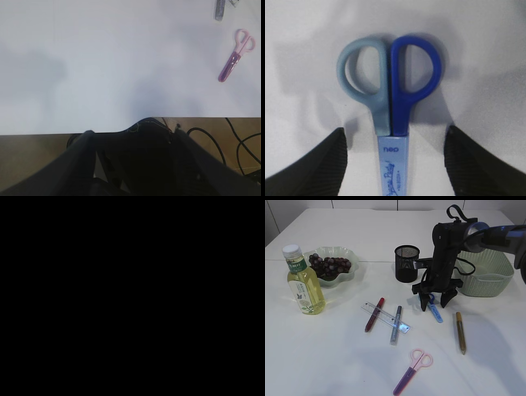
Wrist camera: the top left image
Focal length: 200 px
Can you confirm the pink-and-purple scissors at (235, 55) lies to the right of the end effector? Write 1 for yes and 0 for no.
1
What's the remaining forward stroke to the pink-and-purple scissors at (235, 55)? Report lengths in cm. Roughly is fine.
31
